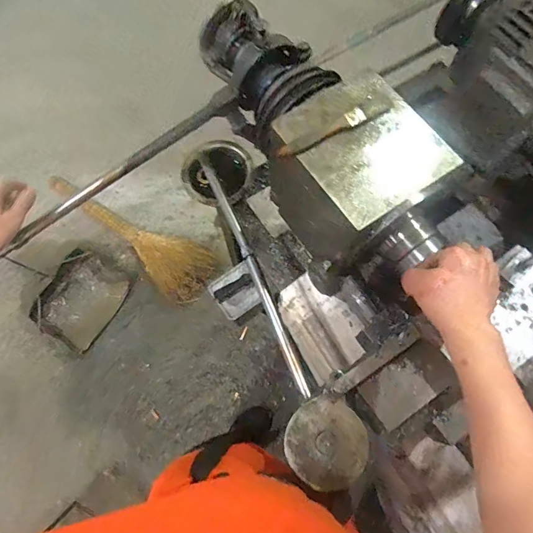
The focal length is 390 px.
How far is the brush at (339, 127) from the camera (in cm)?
46.6
